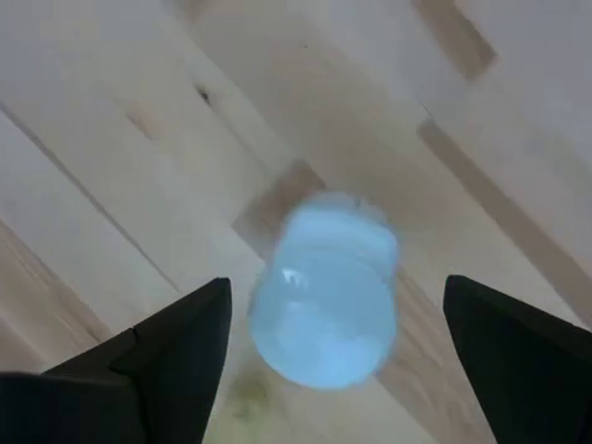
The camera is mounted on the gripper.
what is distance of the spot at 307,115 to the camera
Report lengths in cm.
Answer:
17.5
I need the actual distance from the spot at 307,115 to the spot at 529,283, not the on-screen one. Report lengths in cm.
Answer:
12.4
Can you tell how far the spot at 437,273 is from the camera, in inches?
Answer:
7.1
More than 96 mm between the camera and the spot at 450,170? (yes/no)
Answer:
Yes.
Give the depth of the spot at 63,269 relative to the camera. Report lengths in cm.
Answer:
20.5
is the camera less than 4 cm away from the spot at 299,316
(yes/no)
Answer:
No.
